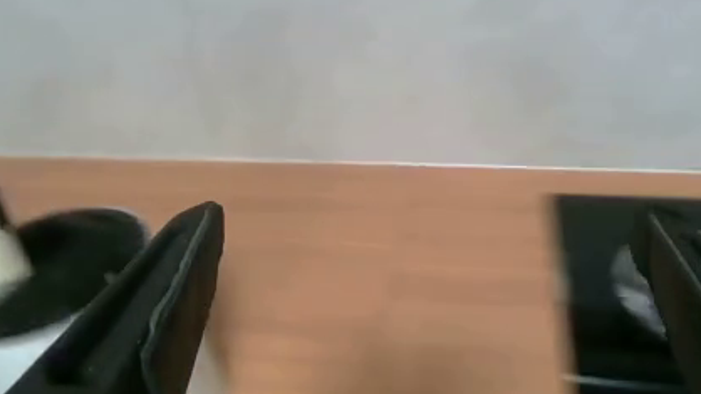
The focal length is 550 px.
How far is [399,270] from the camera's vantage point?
24.89 inches

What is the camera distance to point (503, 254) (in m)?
0.64

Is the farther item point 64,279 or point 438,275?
point 438,275

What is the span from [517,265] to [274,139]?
0.45 metres

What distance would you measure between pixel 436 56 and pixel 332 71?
0.495ft

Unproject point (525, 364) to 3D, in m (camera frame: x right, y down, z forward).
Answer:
(0.167, 0.160, 0.502)

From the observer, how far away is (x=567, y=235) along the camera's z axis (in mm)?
644

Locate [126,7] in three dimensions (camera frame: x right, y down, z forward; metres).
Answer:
(-0.312, -0.265, 0.812)

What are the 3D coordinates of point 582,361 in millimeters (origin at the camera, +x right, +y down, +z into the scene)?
(221, 156, 497)

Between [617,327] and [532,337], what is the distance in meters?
0.09

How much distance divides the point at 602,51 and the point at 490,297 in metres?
0.38

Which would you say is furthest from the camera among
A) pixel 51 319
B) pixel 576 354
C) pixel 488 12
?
pixel 488 12

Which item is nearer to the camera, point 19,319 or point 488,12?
point 19,319

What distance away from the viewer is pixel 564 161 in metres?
0.82

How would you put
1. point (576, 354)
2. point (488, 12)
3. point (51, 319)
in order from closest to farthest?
point (51, 319)
point (576, 354)
point (488, 12)

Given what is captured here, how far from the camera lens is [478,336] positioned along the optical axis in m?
0.54

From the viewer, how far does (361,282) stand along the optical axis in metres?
0.62

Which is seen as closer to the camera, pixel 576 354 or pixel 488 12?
pixel 576 354

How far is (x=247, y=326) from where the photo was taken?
58.8 centimetres

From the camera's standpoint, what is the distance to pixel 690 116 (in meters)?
0.75

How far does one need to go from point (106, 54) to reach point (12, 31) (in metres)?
0.14

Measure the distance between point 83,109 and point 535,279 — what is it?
2.502 ft

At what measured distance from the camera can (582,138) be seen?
2.622 feet
